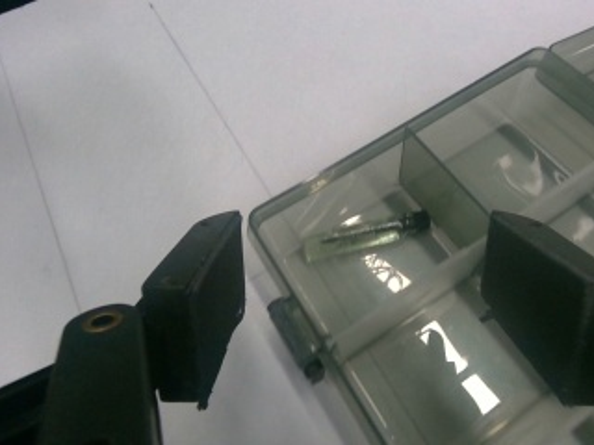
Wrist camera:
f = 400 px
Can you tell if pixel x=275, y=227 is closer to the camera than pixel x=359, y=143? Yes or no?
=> yes
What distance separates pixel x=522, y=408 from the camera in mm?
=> 130
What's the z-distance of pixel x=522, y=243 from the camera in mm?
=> 80
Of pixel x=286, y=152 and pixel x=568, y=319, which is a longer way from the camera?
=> pixel x=286, y=152
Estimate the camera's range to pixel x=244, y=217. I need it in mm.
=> 180
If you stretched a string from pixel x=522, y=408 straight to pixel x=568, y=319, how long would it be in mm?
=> 82
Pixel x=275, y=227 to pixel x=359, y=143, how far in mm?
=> 75
